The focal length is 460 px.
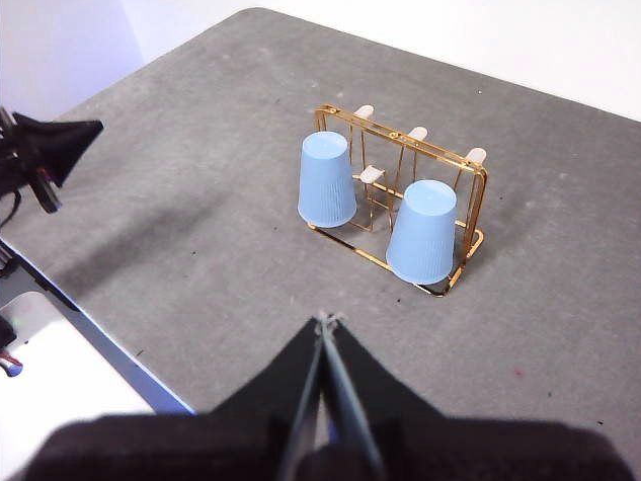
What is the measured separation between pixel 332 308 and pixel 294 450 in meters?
0.500

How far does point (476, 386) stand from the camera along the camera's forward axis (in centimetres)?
50.3

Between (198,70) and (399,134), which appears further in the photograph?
(198,70)

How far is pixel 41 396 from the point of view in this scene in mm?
537

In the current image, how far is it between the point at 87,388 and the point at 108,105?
1.880 feet

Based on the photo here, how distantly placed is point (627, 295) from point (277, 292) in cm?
43.2

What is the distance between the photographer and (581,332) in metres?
0.529

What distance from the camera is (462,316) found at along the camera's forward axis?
55.6 centimetres

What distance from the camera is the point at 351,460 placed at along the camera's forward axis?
0.280ft

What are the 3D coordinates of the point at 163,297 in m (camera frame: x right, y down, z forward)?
(-0.208, 0.075, 0.610)

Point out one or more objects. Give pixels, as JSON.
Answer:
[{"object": "whole rack", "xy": [398, 189]}]

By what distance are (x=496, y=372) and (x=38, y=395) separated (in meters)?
0.526

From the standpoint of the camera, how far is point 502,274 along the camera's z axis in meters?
0.587

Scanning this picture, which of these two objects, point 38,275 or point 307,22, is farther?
point 307,22

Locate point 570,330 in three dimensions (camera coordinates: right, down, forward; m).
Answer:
(0.292, 0.105, 0.532)

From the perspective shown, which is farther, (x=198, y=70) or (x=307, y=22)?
(x=307, y=22)

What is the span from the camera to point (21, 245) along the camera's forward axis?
683 mm

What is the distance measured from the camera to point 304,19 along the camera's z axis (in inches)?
41.17
